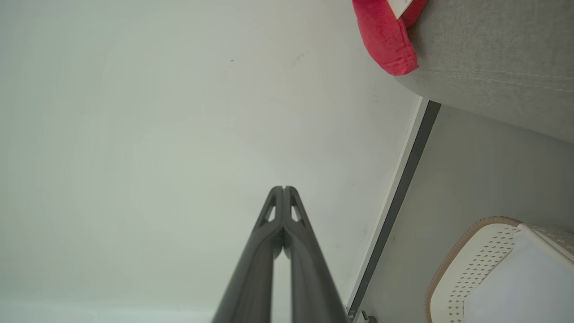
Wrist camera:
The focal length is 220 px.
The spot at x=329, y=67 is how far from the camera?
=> 564mm
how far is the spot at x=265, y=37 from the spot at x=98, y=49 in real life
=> 424mm
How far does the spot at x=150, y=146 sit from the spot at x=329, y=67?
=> 558mm
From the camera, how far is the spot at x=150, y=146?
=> 644mm
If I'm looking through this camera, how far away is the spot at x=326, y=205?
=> 749mm
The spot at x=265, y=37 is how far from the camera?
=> 531mm
